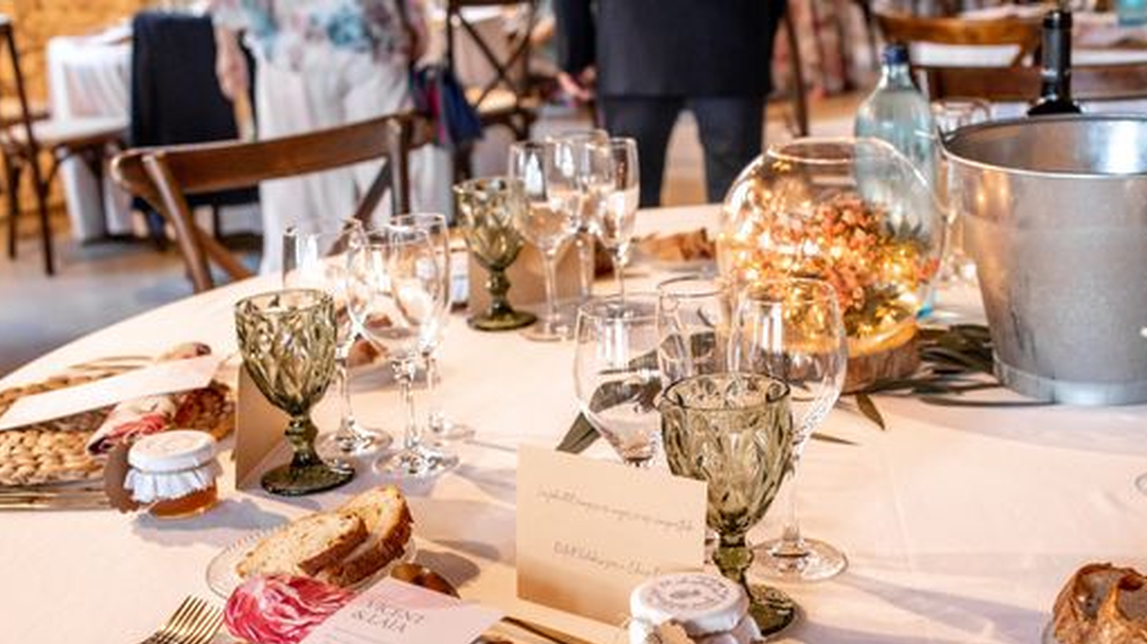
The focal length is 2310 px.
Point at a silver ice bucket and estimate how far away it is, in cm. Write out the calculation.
Position in the image: (1078, 241)
Edge pixels: (1044, 398), (1107, 117)
Size in pixels = √((1107 − 1044)² + (398 − 117)²) = 288 px
True size ≈ 23.5 cm
Depth = focal length × true size ÷ size in pixels = 2310 × 23.5 ÷ 288 = 188.5 cm
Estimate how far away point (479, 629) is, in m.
1.482
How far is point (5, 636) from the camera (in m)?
1.590
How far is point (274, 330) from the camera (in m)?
1.797
